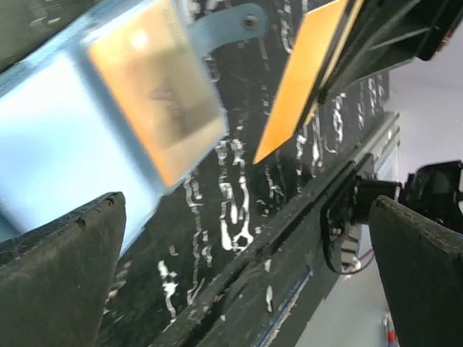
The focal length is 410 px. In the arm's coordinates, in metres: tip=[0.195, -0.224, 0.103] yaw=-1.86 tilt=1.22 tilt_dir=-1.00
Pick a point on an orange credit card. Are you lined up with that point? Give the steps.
Orange credit card: pixel (328, 22)
Going straight down, the gripper lands at: (100, 184)
Offset right in the image ≈ 0.057 m
Offset up in the image ≈ 0.073 m
Image right, in the arm's axes = (cos(yaw), sin(yaw)) = (cos(-1.86), sin(-1.86)) = (-0.285, -0.958)
Image up, in the arm's axes = (-sin(yaw), cos(yaw)) = (0.958, -0.285)
Move = offset right × image right + offset up × image up = 0.057 × (-0.285, -0.958) + 0.073 × (0.958, -0.285) = (0.054, -0.075) m
New position = tip + move = (0.195, -0.224) + (0.054, -0.075) = (0.249, -0.299) m
Distance to move = √(0.054² + (-0.075)²) = 0.092 m
Lined up (within 0.02 m)? 0.092 ≥ 0.02, so no
